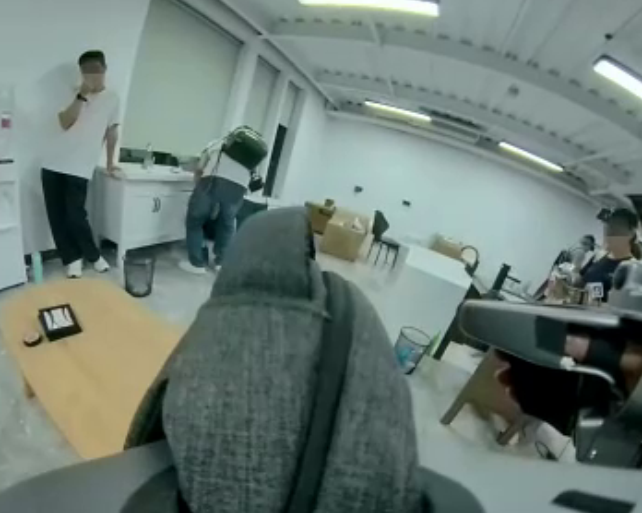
which of the surface at [510, 331] and the surface at [397, 146] does the camera see from farther away
A: the surface at [397, 146] B: the surface at [510, 331]
-> A: the surface at [397, 146]
which of the surface at [447, 87] and the surface at [392, 323] does the camera see from farther away
A: the surface at [447, 87] B: the surface at [392, 323]
-> A: the surface at [447, 87]
How far does the camera sit from the surface at [344, 168]?
A: 2.58m B: 5.76m C: 3.86m D: 1.73m
-> B: 5.76m
How far into the scene is the surface at [454, 179], counting from the camera?
A: 7.42m B: 5.19m C: 10.62m
-> B: 5.19m
Estimate how far from the lens the surface at [425, 179] is.
A: 5.35m B: 3.64m
-> A: 5.35m
